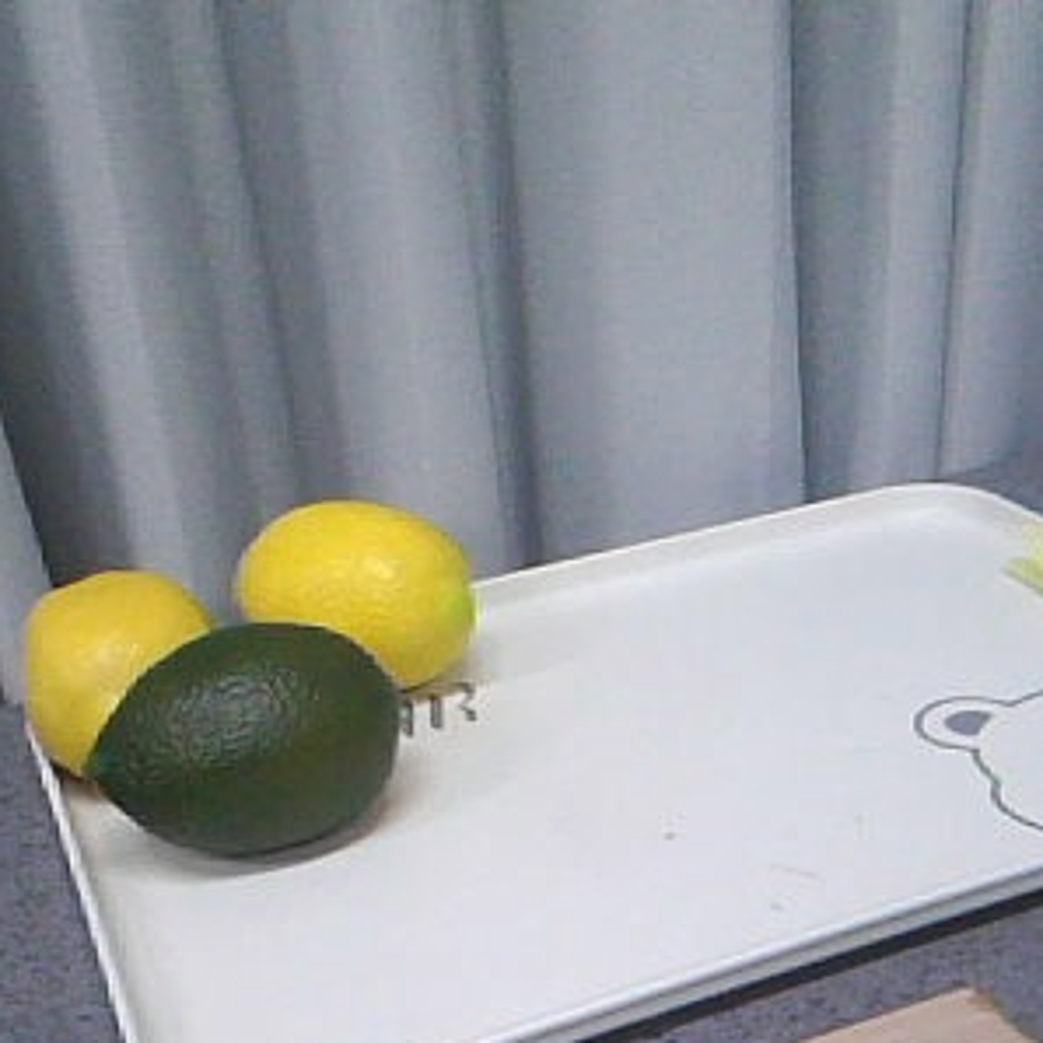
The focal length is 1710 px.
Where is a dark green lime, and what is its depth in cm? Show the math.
Pixel: (250, 743)
Edge pixels: (163, 834), (351, 646)
Apparent size = √((351 − 163)² + (834 − 646)²) = 266 px
True size ≈ 7.3 cm
Depth = focal length × true size ÷ apparent size = 1710 × 7.3 ÷ 266 = 46.9 cm
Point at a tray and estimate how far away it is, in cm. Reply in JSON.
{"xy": [726, 754], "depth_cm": 52.8}
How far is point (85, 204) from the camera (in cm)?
57.4
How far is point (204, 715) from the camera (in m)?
0.462
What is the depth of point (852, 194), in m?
0.689
